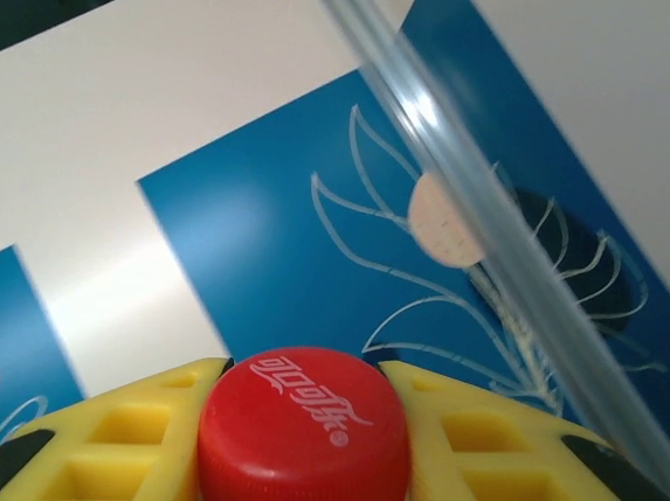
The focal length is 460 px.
Would a right-to-left scan of this photo reach the peach circle before the red-capped bottle at x=303, y=422?
Yes.

With only the camera's flash lighting them and equally reflective surfaces, which should I tell someone will look dimmer, the red-capped bottle at x=303, y=422 or the peach circle?
The peach circle.

To put the peach circle on the opposite side of the red-capped bottle at x=303, y=422 in the camera's view, should it be moved left or right?
Left.

Which would a lidar pulse from the camera bounce back from sooner: the red-capped bottle at x=303, y=422 or the peach circle?
The red-capped bottle.

